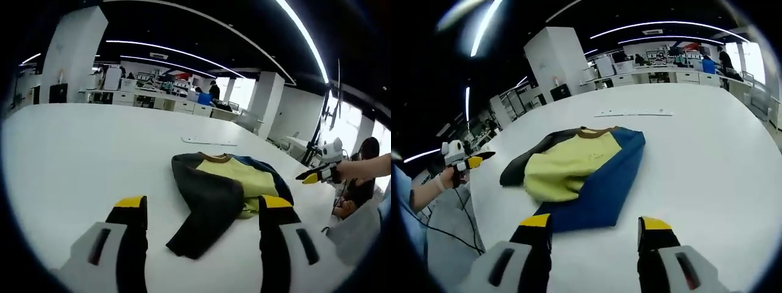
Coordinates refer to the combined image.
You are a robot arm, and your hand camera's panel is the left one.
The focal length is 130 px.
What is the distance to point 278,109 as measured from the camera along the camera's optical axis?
4.56 m

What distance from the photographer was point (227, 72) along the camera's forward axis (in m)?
5.82

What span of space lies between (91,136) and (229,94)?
21.891 ft

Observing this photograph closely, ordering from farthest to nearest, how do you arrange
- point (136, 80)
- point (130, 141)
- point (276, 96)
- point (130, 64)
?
point (130, 64) → point (276, 96) → point (136, 80) → point (130, 141)

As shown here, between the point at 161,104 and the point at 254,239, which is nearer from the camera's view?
the point at 254,239

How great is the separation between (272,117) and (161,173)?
4.82m

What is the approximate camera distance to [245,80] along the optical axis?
5468 mm

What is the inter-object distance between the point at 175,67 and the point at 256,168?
693.6cm

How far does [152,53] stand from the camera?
460.1 cm

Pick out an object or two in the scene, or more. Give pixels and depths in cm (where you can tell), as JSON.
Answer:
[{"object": "tabletop", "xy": [79, 146]}, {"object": "garment", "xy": [227, 187], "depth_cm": 23.0}]

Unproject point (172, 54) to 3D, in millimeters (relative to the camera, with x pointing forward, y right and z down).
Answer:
(4755, -1343, -4083)

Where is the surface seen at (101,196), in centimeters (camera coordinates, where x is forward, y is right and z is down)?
(16.9, -18.4, 9.9)

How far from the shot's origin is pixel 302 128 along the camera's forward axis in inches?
143.98

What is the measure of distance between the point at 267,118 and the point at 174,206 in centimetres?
461.2

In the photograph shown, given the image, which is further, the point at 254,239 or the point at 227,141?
the point at 227,141

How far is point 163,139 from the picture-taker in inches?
19.15

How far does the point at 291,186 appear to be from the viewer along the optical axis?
1.245 feet

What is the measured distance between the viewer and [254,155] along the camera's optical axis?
0.57m
